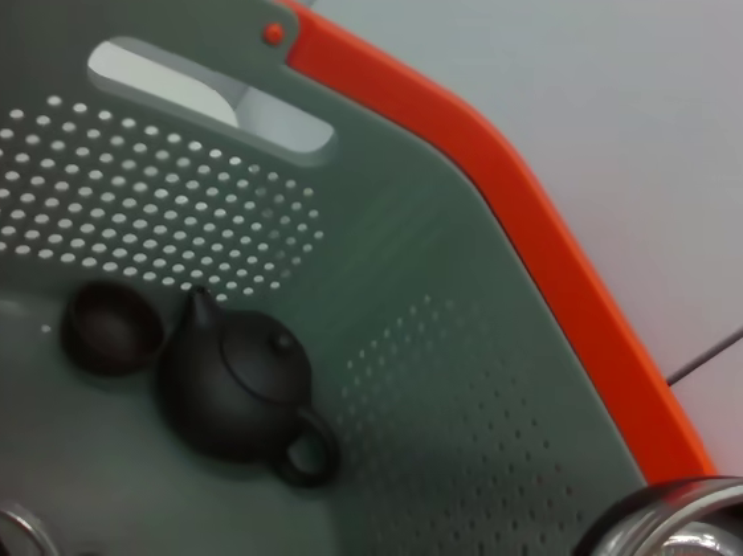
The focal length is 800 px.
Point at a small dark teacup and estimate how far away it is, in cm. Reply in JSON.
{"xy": [114, 324], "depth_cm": 38.1}
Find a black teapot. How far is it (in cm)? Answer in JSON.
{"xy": [239, 384], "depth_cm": 36.3}
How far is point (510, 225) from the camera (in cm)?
34.4
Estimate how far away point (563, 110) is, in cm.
37.3
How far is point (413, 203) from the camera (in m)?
0.378
